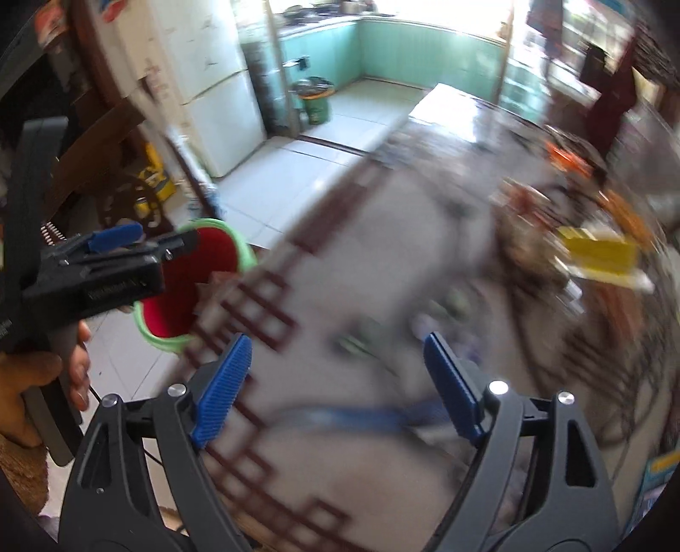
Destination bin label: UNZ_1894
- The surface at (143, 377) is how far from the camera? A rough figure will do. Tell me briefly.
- About 0.93 m.
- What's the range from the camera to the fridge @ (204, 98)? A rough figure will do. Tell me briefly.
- Estimated at 1.14 m.
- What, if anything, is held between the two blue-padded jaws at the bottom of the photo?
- Nothing is held between the jaws, which are open.
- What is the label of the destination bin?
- The destination bin label is UNZ_1894.
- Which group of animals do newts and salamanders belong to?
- Newts and salamanders are amphibians.
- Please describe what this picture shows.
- The picture shows an open gripper with blue pads above a cluttered table with a brown geometric border, while a hand holds another black device at the left and a tiled room with a white refrigerator and green cabinets lies beyond.
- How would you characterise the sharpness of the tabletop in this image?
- The tabletop and the items on it appear noticeably blurred.
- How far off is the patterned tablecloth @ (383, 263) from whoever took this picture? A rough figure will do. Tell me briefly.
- Approximately 0.28 m.
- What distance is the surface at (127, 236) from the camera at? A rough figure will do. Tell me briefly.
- The depth is 0.18 m.
